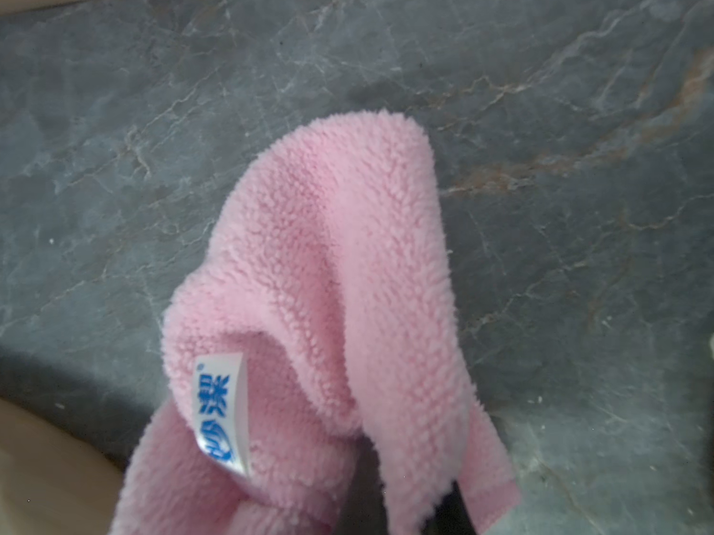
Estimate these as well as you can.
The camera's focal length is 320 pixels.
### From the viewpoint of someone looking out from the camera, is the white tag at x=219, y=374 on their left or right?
left

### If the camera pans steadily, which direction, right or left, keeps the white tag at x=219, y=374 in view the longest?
left

